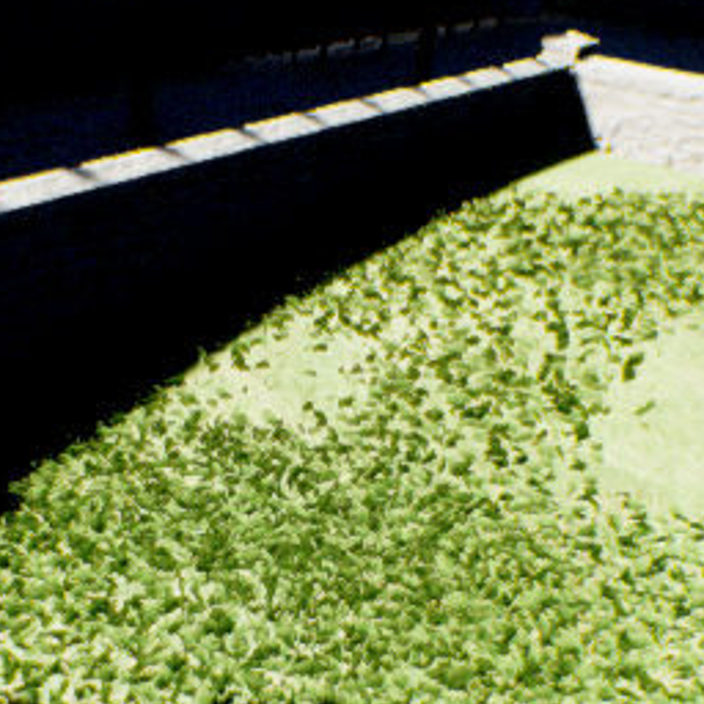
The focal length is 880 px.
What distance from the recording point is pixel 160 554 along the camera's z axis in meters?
4.64

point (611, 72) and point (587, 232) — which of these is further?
point (611, 72)

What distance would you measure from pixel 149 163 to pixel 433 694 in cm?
417

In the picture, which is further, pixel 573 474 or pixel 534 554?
pixel 573 474

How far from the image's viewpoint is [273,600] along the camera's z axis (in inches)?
172

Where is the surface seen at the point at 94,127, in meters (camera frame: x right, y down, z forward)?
(-2.88, -2.38, 10.10)

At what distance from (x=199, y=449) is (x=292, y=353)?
53.6 inches

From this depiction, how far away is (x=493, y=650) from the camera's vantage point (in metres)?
4.20

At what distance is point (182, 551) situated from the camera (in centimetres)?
455

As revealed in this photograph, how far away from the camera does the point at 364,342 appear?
6.63 m

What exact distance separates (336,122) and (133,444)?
3660mm

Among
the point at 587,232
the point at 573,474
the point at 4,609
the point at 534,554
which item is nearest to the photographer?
the point at 4,609

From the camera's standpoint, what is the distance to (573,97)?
36.9ft

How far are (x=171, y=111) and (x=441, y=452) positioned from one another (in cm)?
696

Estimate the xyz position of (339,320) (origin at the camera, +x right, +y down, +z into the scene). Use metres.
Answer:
(-0.12, -0.19, 6.84)

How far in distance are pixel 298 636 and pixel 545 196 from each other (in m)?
6.43

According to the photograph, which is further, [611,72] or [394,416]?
[611,72]

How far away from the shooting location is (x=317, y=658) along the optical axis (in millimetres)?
4096

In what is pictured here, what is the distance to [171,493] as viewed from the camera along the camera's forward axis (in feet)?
16.7

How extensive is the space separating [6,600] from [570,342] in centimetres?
445

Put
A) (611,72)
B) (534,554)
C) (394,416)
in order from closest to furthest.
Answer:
(534,554) → (394,416) → (611,72)

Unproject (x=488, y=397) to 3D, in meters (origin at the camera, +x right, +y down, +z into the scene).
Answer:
(0.91, 0.36, 6.15)

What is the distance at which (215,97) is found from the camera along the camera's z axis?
11.8 meters
